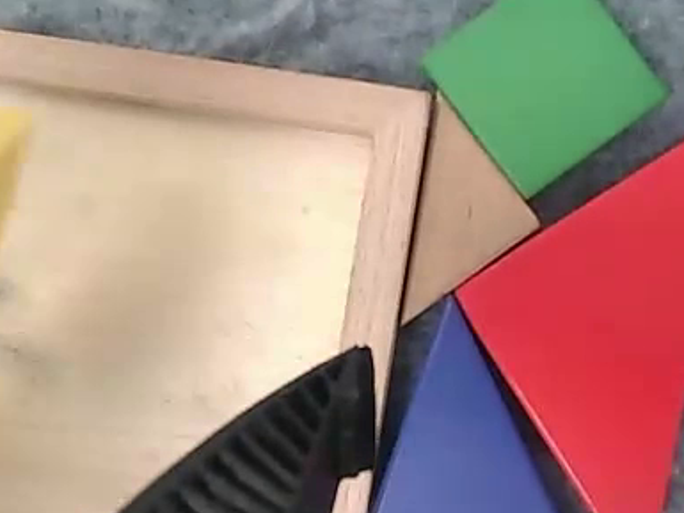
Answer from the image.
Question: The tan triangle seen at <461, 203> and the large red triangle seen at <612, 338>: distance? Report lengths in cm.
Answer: 4.1 cm.

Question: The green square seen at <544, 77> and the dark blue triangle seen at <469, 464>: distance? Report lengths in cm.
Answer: 7.9 cm.

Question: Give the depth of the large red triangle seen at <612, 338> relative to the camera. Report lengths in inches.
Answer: 6.2 in.

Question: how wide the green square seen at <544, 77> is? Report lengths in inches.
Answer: 1.4 in.

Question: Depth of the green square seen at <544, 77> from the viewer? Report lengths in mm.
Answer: 161 mm.

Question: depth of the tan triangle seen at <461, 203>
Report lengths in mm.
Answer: 165 mm.

